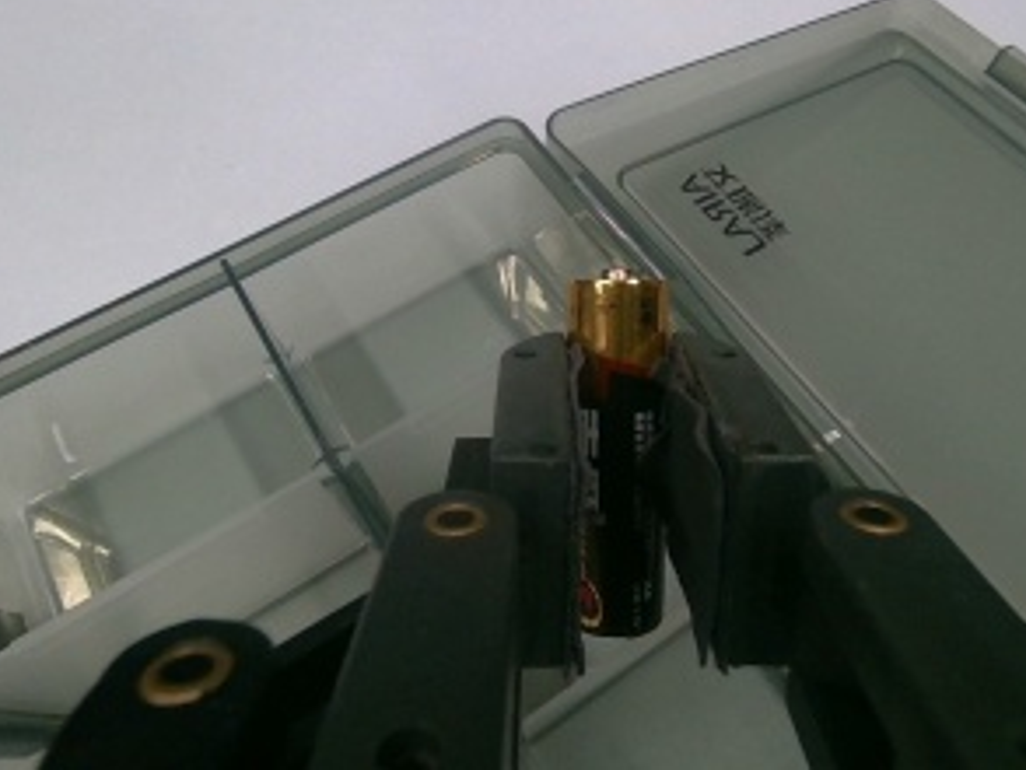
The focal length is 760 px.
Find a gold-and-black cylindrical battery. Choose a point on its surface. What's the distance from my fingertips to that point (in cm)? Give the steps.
Where the fingertips would meet: at (612, 394), depth: about 11.2 cm
Gold-and-black cylindrical battery: at (618, 306), depth: about 9.5 cm
Ahead = object depth - fingertip depth = 9.5 - 11.2 = -1.7 cm
Right of the fingertips: about -0.1 cm
Down from the fingertips: about -1.2 cm
Distance = sqrt(ahead^2 + right^2 + down^2) = sqrt((-1.7)^2 + (-0.1)^2 + (-1.2)^2) = 2.1 cm
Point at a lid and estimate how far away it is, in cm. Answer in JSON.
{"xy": [1010, 309], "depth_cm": 18.2}
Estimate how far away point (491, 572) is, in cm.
6.2
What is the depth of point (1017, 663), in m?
0.05
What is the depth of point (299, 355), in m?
0.17
